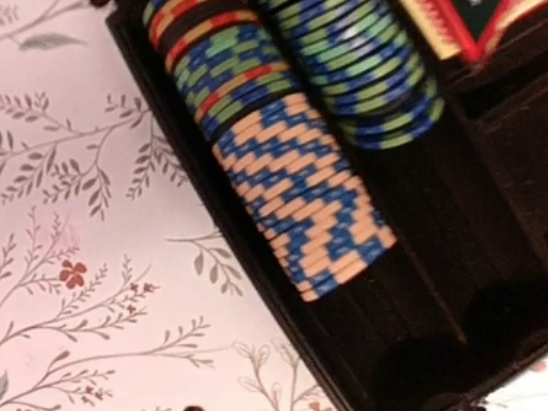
**Give me the depth of the surface at [28, 44]. A rough figure will do.**
Roughly 22 centimeters.

**How much distance lies between the surface at [473, 185] and the surface at [112, 296], point to point? A rough figure will do.**
Roughly 16 centimeters.

**What's the distance to the surface at [112, 296] from the camera position? A rough figure will do.**
Roughly 22 centimeters.

**Tell me if the surface at [224, 51] is farther away than the surface at [118, 212]. Write 1 for yes and 0 for no.**
0

**Estimate depth: the surface at [51, 285]. A rough figure will do.**
Roughly 22 centimeters.

**Next, the distance between the surface at [272, 189] and the surface at [224, 51]. A rough figure will do.**
Roughly 5 centimeters.

**How far does the camera sit from the surface at [473, 185]? A rough figure will do.**
Roughly 18 centimeters.

**What's the distance from my viewpoint to the surface at [272, 189]? A rough figure will do.**
Roughly 16 centimeters.

